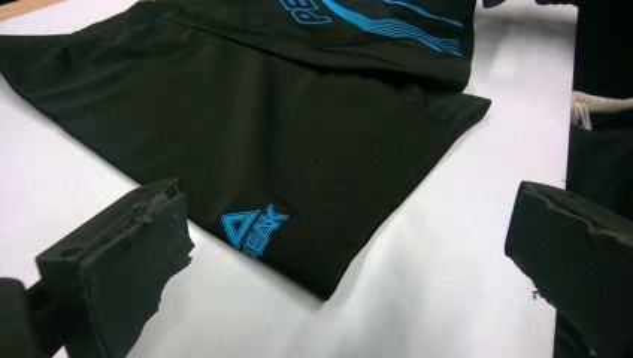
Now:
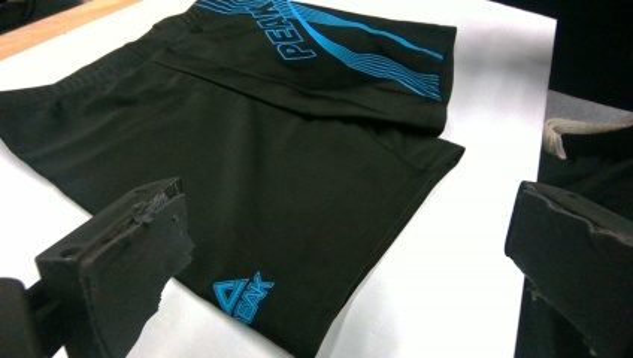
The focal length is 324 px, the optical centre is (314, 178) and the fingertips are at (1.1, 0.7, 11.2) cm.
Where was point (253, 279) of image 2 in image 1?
[264, 211]
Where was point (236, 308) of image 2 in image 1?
[246, 239]
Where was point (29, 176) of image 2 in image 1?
[30, 114]
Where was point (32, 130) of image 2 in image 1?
[36, 73]
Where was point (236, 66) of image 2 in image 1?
[249, 26]
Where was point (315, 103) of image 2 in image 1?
[332, 56]
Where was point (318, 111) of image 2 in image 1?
[335, 63]
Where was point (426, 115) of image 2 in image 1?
[448, 68]
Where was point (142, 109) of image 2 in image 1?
[152, 61]
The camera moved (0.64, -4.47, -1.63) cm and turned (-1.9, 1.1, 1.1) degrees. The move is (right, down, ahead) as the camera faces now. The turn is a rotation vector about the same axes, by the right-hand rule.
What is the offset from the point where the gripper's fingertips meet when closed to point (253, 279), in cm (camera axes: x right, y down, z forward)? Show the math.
In image 1: (264, 211)
Lens distortion: small
Without the rotation = (264, 211) rotated by (1.9, -1.1, -1.1) degrees = (258, 201)
Parallax in y = 201 − 279 = -78 px
Pixels from centre = 201 − 178 = 23 px
Depth = (focal length × move down − pixels from centre × move ahead) / parallax = (324 × (-4.47) − 23 × (-1.63)) / (-78) = (-1448.28 − (-37.49)) / (-78) = -1410.79 / (-78) = 18.1 cm
Right of the camera = (x − centre x) × depth / focal length = (253 − 314) × 18.1 / 324 = -3.4 cm
Down from the camera = (y − centre y) × depth / focal length = (279 − 178) × 18.1 / 324 = 5.6 cm
Offset = (right, down, depth) − fingertips = (-3.4, 5.6, 18.1) − (1.1, 0.7, 11.2) = (-4.5, 4.9, 6.9) cm
Is that point where the fingertips would close? no
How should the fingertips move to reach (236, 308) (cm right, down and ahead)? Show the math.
In image 1: (246, 239)
Lens distortion: small
Without the rotation = (246, 239) rotated by (1.9, -1.1, -1.1) degrees = (241, 230)
Parallax in y = 230 − 308 = -78 px
Pixels from centre = 230 − 178 = 52 px
Depth = (focal length × move down − pixels from centre × move ahead) / parallax = (324 × (-4.47) − 52 × (-1.63)) / (-78) = (-1448.28 − (-84.76)) / (-78) = -1363.52 / (-78) = 17.5 cm
Right of the camera = (x − centre x) × depth / focal length = (236 − 314) × 17.5 / 324 = -4.2 cm
Down from the camera = (y − centre y) × depth / focal length = (308 − 178) × 17.5 / 324 = 7.0 cm
Offset = (right, down, depth) − fingertips = (-4.2, 7.0, 17.5) − (1.1, 0.7, 11.2) = (-5.3, 6.3, 6.3) cm
Is that point where the fingertips would close? no
